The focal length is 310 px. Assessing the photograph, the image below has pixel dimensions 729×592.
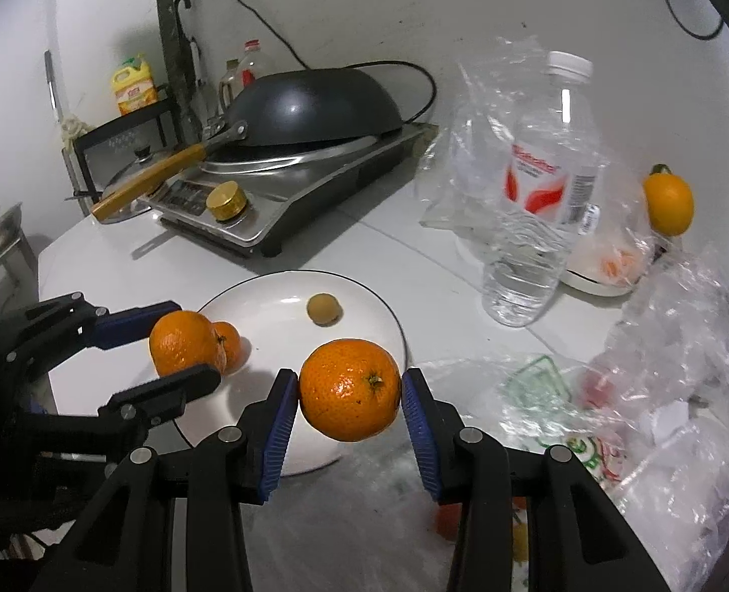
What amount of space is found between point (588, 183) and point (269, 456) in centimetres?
23.2

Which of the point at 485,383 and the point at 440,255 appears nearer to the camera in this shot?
the point at 485,383

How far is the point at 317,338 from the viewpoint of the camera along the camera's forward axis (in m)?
0.245

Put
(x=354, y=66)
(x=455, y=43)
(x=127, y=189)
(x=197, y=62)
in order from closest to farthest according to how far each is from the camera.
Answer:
(x=127, y=189) → (x=455, y=43) → (x=354, y=66) → (x=197, y=62)

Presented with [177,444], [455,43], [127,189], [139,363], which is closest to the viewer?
[177,444]

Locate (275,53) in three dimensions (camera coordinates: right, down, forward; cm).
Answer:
(-21.2, -60.3, 57.0)

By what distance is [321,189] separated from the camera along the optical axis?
328 mm

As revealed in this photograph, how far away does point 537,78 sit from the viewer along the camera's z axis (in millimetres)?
216

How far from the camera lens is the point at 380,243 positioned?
0.353 meters

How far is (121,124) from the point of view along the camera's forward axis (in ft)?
2.013

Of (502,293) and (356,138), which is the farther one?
(356,138)

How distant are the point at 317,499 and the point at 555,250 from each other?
233 millimetres

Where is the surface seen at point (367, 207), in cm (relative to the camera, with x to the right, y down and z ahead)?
(0.5, -12.2, 41.5)

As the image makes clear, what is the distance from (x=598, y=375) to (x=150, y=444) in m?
0.329

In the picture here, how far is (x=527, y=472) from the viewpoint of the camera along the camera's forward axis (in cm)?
6.5

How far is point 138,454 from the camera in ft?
0.192

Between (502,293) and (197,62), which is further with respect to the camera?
(197,62)

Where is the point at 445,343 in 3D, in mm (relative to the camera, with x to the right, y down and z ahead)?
(67, 39, 247)

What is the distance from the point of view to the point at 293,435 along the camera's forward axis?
7.33 inches

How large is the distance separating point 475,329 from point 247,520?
0.753 ft

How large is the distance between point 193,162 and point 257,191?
0.152m

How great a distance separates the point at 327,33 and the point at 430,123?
12.16 inches

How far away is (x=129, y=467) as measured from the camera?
0.053m
